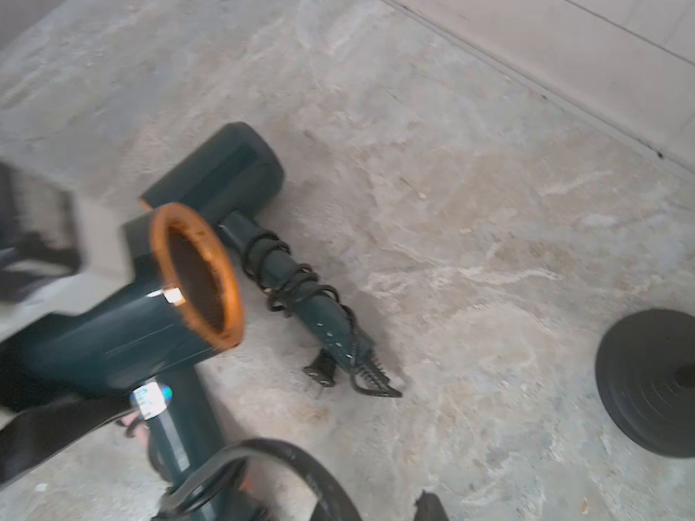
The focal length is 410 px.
Q: Looking at this photo, what's the depth of the point at (643, 299)? Report lengths in cm. Just the number.
A: 35.7
Q: Estimate the camera's range to the point at (624, 32). Report lengths in cm. Just the number.
A: 37.1
Q: Work out how far the point at (3, 58) is from the camera's viewpoint. Report lengths in cm. Just the number.
A: 54.4
Q: Is the point at (522, 8) less than 20 cm away from where the picture was taken?
A: no
Q: For this image, determine the depth of the point at (603, 241). Report lengths in cm. Just the number.
A: 38.1
Q: Measure the straight-line distance from the point at (444, 159) to the point at (643, 299). Report lengths in cm. Just the number.
A: 22.8
Q: Range to the point at (444, 159)? Report lengths in cm. Just the number.
A: 43.1
